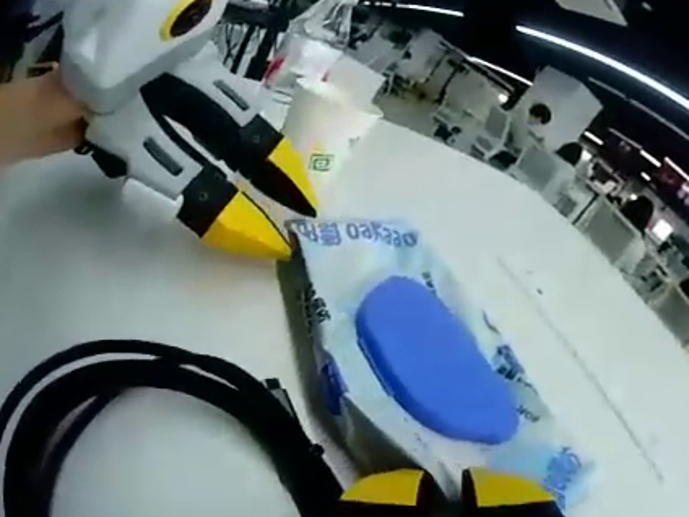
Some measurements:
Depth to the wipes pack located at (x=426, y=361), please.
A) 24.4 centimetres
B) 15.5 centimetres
B) 15.5 centimetres
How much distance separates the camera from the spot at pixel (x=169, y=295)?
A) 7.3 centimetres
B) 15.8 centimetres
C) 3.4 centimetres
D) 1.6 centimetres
B) 15.8 centimetres
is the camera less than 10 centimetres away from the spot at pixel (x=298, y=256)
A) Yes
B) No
B) No
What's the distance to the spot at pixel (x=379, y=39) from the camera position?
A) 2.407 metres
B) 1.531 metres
A) 2.407 metres
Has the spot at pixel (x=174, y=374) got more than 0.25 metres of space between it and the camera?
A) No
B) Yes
A) No
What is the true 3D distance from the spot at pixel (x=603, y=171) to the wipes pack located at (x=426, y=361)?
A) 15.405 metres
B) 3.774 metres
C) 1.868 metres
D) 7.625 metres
B) 3.774 metres
